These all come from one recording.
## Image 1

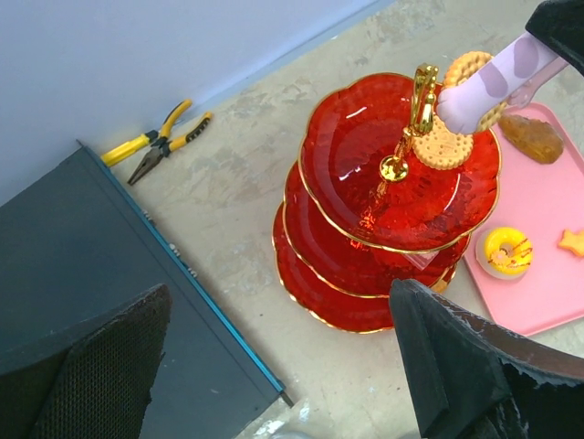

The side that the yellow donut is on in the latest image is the right.
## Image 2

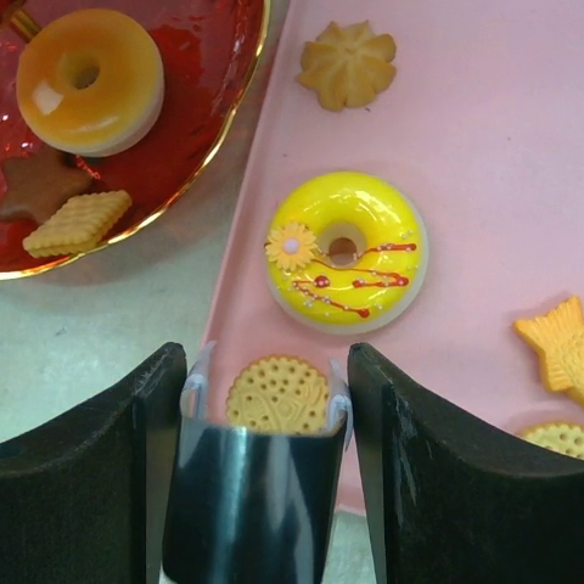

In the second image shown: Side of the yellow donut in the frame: left.
